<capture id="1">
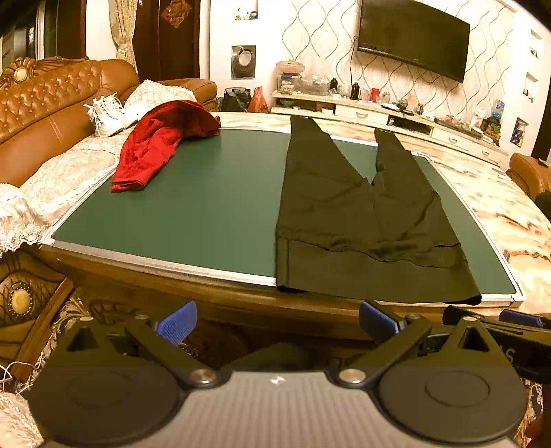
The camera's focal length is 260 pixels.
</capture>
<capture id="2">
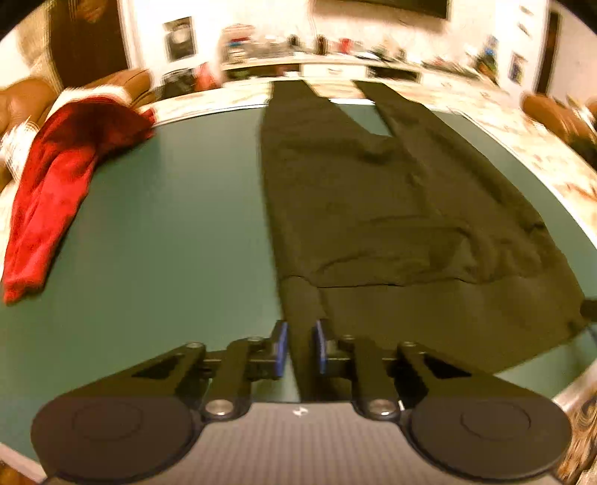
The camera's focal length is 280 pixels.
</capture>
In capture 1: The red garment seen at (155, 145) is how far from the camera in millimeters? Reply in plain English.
The depth is 540 mm.

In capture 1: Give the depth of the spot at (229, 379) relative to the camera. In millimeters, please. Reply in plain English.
The depth is 56 mm.

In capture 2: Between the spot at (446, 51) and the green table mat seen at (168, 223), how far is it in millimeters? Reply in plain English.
My estimate is 2629 mm.

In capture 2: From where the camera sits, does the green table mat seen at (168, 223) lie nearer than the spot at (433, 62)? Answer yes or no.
yes

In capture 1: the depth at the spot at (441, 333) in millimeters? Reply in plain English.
Close to 78 mm.

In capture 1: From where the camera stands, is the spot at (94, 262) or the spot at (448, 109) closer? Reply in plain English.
Looks like the spot at (94, 262).

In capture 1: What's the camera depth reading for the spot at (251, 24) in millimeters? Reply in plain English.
Roughly 1886 mm.

